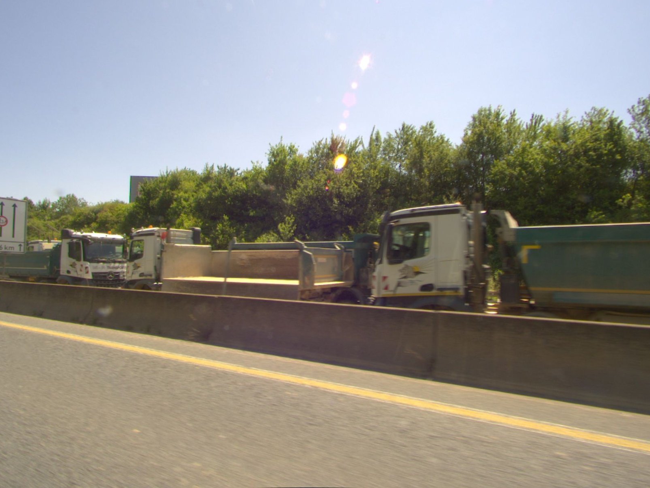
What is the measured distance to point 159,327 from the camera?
7.82m

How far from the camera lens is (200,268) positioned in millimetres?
15433

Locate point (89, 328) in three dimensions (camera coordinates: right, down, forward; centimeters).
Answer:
(-502, 172, 822)

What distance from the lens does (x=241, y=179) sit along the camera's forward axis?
46.3 metres

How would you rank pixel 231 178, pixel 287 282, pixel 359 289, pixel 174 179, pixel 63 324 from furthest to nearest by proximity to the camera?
pixel 174 179
pixel 231 178
pixel 359 289
pixel 287 282
pixel 63 324

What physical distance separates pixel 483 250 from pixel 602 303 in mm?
2142

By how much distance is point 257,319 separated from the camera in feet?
22.2

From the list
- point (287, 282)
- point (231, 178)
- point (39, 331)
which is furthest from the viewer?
point (231, 178)

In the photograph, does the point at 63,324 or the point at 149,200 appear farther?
the point at 149,200

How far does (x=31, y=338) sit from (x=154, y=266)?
7306mm

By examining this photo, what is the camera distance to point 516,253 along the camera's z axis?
8254 mm

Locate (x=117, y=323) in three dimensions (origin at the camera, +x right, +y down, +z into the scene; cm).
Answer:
(-456, 167, 848)

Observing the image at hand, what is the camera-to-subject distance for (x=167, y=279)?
45.2ft

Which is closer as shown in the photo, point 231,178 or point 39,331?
point 39,331

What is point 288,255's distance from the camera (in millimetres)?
14244

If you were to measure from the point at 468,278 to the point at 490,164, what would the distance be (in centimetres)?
2724

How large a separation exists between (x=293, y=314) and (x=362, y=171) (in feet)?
103

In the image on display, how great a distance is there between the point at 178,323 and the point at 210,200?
125 ft

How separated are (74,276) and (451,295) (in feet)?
52.8

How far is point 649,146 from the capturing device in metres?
25.8

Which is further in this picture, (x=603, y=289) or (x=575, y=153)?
(x=575, y=153)

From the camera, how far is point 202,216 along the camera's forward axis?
45089mm

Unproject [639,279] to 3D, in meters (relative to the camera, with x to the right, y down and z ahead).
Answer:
(4.92, 0.53, 6.52)
